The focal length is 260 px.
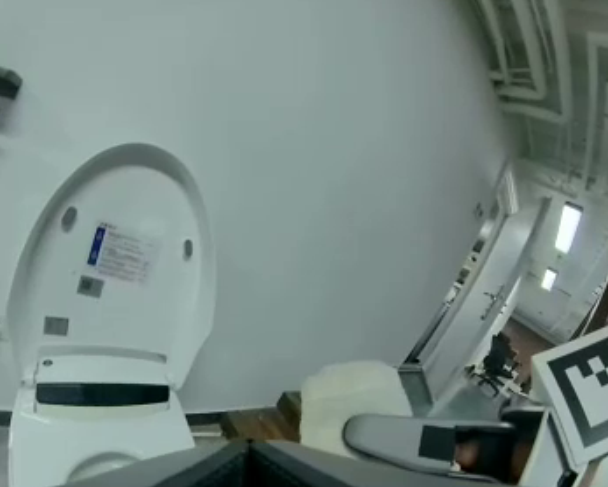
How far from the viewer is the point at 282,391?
125.3 cm

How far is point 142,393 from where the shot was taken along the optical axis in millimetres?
442

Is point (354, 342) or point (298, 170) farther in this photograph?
point (354, 342)

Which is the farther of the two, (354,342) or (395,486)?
(354,342)

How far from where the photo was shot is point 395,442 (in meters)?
0.13

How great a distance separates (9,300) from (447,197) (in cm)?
196.9

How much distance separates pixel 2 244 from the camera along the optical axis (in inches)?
15.71

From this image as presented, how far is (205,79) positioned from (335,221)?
674 millimetres

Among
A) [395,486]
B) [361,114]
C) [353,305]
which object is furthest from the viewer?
[353,305]

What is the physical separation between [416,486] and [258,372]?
1.18 meters

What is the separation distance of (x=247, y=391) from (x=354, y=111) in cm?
126.3

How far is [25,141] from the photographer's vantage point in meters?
0.41

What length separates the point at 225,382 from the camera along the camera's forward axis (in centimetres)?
98.3

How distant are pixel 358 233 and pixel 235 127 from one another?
693 millimetres

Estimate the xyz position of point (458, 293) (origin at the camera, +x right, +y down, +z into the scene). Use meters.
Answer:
(1.849, 0.508, 3.029)

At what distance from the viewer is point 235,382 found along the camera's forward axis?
1021mm

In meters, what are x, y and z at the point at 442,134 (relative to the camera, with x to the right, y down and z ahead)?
(0.740, -0.601, 1.409)

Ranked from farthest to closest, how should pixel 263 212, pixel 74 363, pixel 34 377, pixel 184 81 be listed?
pixel 263 212 → pixel 184 81 → pixel 74 363 → pixel 34 377

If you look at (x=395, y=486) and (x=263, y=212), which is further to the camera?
(x=263, y=212)

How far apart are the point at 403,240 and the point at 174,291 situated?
1.25 m

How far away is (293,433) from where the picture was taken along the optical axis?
3.653 feet

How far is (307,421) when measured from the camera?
0.17 meters

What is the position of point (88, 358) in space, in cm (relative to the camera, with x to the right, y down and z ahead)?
(-46.6, 23.0, 41.3)
